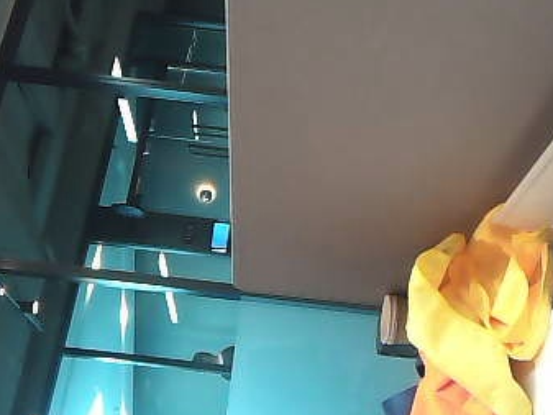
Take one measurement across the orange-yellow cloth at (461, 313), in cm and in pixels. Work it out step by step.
Actual size: about 14.1 cm
Edge pixels: (408, 303), (547, 330)
Apparent size = sqrt((547 - 408)^2 + (330 - 303)^2) = 142 px
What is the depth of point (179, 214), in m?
5.245
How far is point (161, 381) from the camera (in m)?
4.703
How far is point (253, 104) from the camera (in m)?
0.685
